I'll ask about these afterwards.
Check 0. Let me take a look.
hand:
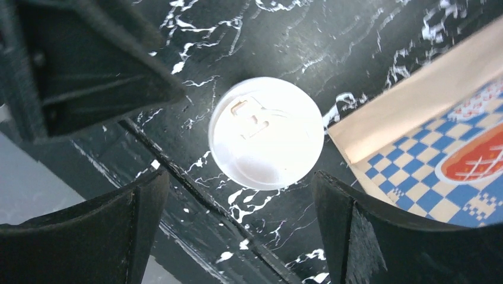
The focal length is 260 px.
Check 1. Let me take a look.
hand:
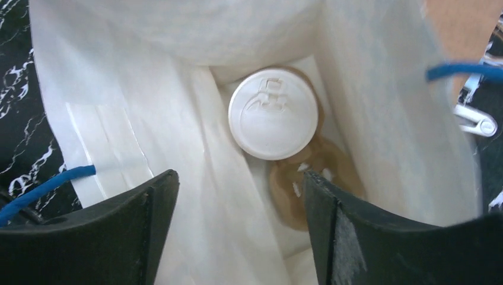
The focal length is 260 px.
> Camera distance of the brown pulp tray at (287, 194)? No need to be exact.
303 mm
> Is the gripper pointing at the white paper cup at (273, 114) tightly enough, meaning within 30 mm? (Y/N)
N
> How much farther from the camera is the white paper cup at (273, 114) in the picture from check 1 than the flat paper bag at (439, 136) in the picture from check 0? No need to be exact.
80 mm
